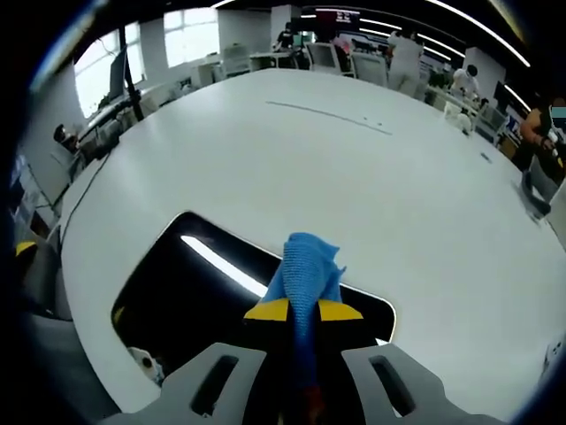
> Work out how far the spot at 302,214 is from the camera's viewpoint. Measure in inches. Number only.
7.1
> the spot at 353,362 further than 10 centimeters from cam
no
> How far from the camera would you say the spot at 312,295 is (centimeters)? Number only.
9.9
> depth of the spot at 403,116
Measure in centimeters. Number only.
40.0
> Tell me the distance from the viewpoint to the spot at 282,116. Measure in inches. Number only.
12.8
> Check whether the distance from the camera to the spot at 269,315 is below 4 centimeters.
no
